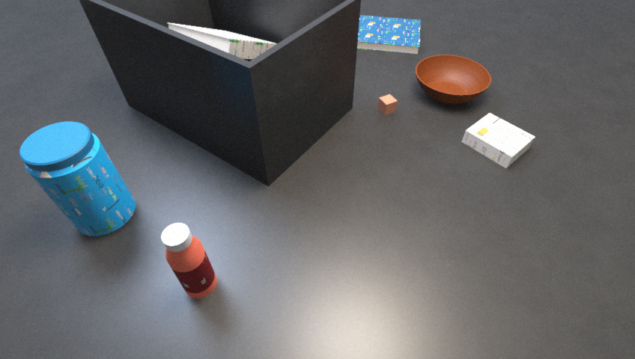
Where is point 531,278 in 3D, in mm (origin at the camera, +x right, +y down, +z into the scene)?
(289, 134, 501)

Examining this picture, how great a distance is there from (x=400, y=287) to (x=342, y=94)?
1.202 ft

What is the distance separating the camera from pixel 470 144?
671 millimetres

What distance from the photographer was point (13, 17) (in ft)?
3.42

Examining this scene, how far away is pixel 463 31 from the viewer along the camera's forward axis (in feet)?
3.19

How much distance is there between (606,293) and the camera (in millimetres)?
486

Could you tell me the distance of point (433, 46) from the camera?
3.014ft

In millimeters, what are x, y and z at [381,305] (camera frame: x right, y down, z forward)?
(82, 162, 477)

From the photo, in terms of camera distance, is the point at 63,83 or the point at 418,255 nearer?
the point at 418,255

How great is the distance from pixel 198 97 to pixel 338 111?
260 mm

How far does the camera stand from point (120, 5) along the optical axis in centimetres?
65.4

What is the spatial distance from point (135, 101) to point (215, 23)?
0.839 feet

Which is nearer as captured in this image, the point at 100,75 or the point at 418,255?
the point at 418,255

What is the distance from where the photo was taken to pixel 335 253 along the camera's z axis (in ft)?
1.74

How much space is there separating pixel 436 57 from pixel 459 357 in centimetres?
60.4

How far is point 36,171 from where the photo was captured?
1.478 feet

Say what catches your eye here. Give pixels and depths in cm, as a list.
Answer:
- cube (387,104): 72.0 cm
- bowl (451,78): 80.8 cm
- book (225,43): 58.4 cm
- bottle (189,261): 42.4 cm

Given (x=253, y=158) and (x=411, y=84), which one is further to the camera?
(x=411, y=84)
